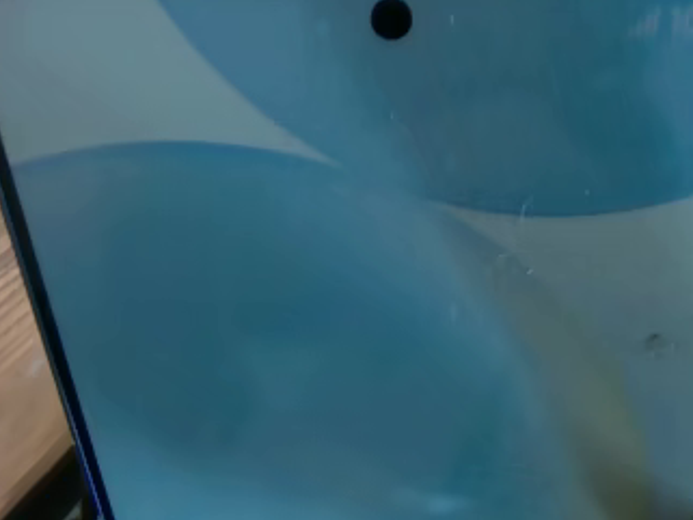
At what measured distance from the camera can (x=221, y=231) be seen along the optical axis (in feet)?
0.23

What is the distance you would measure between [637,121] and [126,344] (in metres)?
0.06

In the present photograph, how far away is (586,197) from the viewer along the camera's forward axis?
0.06 metres

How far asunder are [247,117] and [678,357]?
50 mm

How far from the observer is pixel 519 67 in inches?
2.37

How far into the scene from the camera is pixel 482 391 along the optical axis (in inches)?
2.96

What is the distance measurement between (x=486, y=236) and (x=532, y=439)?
2.6 centimetres

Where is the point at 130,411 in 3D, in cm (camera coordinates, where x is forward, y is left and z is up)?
(7.9, 2.4, -1.7)

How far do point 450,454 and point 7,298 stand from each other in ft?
0.90

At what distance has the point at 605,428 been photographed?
7.5 cm

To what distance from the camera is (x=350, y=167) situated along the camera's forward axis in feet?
0.21

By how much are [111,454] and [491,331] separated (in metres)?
0.05

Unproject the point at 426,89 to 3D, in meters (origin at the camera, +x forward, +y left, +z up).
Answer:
(0.062, -0.007, 0.015)

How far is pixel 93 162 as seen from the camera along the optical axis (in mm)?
68

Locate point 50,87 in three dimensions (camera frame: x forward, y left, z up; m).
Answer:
(0.065, 0.026, 0.015)

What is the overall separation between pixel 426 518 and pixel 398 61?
0.05 metres

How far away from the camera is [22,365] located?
1.131 feet

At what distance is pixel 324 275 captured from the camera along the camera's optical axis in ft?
0.23
